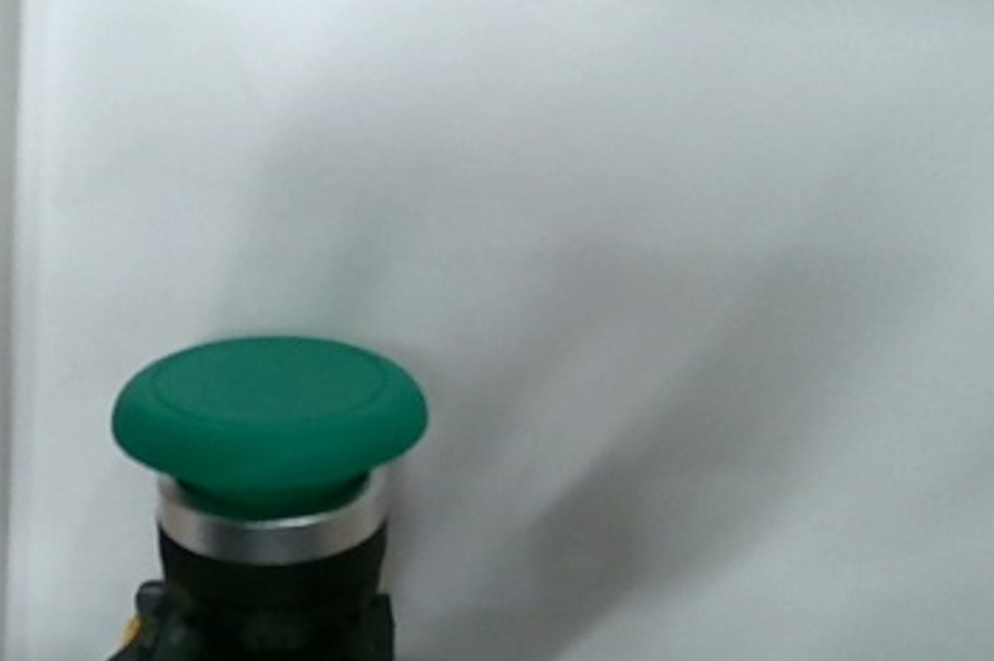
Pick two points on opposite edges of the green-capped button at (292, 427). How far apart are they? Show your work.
Actual size ≈ 4.2 cm
Opposite edges: (113, 427), (424, 427)
Size in the image = 424 − 113 = 311 px
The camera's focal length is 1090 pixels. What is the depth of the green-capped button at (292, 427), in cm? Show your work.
Distance from the camera = focal length × actual size / size in the image = 1090 × 4.2 / 311 = 14.7 cm
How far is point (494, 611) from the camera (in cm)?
24.7
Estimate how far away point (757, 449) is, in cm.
23.4
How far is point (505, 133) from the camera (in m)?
0.217
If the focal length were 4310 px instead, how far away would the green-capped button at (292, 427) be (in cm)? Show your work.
Distance from the camera = focal length × actual size / size in the image = 4310 × 4.2 / 311 = 58.2 cm
